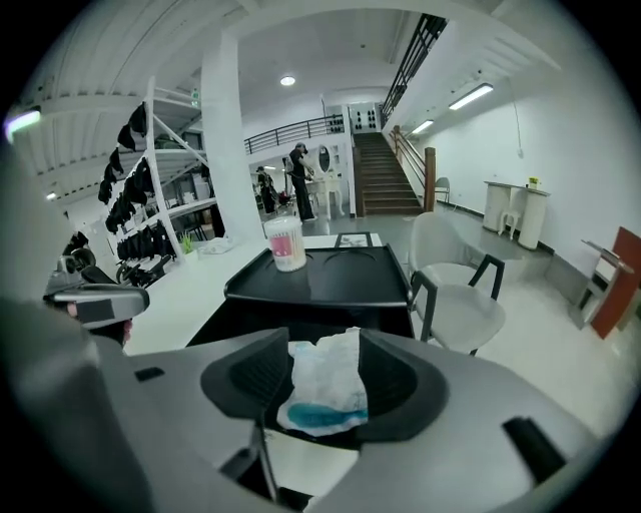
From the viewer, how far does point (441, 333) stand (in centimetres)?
46.7

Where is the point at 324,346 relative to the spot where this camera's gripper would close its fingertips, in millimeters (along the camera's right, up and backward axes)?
(7, -45, -47)

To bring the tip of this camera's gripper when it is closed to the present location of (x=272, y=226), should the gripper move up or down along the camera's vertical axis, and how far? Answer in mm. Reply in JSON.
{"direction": "up", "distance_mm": 98}

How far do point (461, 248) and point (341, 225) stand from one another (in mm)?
2044

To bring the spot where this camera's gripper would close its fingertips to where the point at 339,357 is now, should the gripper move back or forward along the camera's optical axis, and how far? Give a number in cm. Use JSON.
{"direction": "forward", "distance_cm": 3.2}

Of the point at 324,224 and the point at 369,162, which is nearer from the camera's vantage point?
the point at 324,224

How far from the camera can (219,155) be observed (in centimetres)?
91.0

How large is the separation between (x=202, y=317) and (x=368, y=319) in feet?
1.056

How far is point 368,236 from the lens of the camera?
50.3 centimetres

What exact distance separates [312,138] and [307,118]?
870 millimetres

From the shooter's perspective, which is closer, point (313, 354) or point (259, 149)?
point (313, 354)

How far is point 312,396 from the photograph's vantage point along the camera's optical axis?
0.111 m

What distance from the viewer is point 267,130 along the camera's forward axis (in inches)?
190.66

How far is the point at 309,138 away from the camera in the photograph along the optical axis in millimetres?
4849

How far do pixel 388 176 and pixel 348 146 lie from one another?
140.5 centimetres

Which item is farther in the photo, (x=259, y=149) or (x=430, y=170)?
(x=259, y=149)

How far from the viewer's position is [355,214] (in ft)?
9.589

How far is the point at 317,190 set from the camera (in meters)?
2.908

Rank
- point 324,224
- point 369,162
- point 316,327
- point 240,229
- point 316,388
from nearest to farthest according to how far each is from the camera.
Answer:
point 316,388 → point 316,327 → point 240,229 → point 324,224 → point 369,162

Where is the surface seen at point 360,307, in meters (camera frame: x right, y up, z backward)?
(0.039, -0.053, -0.156)

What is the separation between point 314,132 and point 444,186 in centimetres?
487.0

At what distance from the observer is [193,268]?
0.482 m

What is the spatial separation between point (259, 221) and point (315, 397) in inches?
58.00

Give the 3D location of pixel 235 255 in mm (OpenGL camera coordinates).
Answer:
(-336, 6, -528)

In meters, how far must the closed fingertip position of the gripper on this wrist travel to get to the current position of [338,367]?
0.063

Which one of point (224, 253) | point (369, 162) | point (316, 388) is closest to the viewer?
point (316, 388)

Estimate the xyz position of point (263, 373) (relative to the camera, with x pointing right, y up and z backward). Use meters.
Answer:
(-0.032, -0.061, -0.065)
